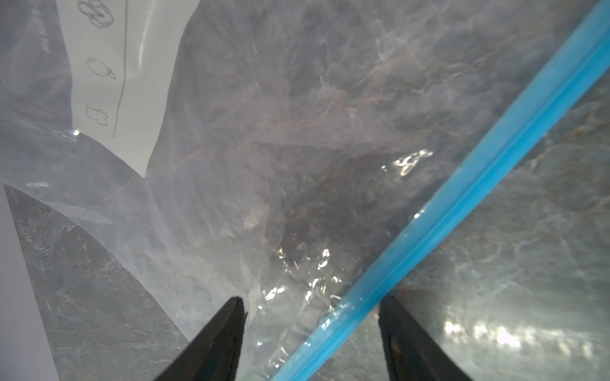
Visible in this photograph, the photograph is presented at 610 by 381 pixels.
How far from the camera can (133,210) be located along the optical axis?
0.144 meters

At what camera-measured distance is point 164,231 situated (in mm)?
138

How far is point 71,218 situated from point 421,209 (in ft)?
0.829

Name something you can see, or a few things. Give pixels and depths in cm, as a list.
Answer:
- blue zipper (462, 204): 7.9 cm

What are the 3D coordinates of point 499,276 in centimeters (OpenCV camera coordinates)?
(7.2, 3.1, 8.1)

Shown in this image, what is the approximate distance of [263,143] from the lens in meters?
0.104

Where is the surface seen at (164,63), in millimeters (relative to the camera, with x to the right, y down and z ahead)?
(-77, -63, 115)

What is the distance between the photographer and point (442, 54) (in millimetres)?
75

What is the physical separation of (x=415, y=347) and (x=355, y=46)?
0.102 meters

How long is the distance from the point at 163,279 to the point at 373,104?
166 millimetres

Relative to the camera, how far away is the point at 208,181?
0.119 m

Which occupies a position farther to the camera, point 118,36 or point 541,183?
point 118,36

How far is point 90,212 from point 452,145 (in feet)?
0.774

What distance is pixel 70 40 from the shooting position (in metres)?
0.137

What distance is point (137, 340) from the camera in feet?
0.556

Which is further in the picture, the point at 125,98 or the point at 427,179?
the point at 125,98

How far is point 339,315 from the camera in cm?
10.4

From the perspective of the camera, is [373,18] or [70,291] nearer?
[373,18]
